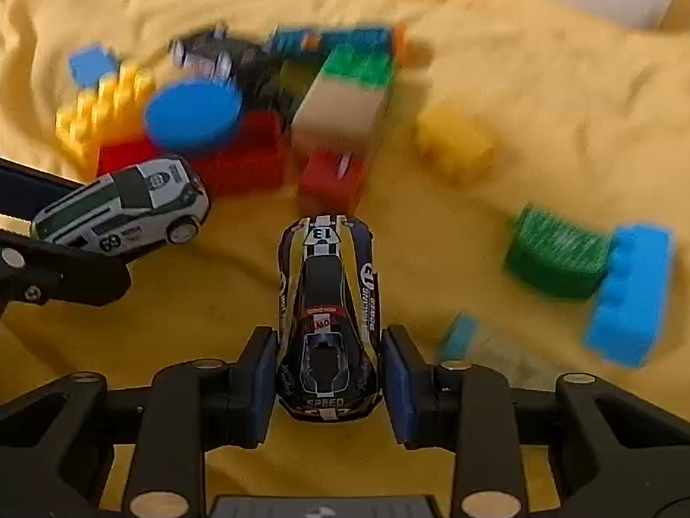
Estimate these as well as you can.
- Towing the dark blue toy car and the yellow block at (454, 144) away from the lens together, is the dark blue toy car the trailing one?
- yes
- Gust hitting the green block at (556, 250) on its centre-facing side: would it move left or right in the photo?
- right
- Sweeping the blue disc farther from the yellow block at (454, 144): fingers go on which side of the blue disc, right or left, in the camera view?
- right
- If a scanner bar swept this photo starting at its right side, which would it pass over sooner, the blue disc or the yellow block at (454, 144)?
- the yellow block
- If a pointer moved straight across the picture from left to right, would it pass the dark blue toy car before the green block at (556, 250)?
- yes
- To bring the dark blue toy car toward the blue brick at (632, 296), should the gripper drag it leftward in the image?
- no
